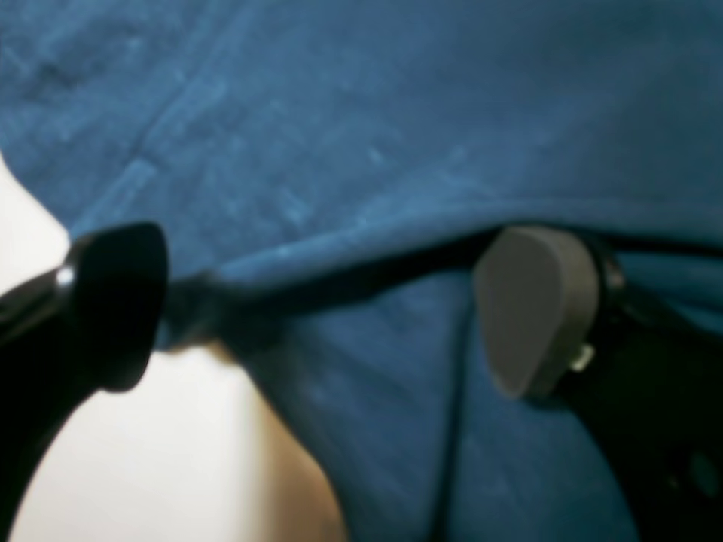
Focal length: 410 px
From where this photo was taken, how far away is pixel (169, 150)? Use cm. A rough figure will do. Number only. 14
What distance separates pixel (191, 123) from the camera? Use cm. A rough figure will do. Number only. 14
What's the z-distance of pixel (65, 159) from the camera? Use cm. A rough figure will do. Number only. 14
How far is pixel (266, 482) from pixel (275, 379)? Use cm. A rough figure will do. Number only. 4
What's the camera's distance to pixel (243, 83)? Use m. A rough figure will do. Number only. 0.13
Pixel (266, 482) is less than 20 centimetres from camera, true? Yes.
